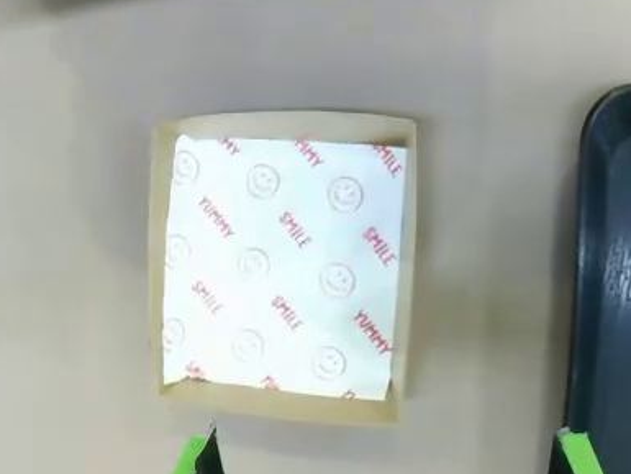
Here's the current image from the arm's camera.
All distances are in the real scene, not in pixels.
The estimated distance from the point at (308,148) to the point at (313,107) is 2.1 cm.
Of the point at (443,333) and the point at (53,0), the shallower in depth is the point at (443,333).
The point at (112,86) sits 33.1 cm from the camera.
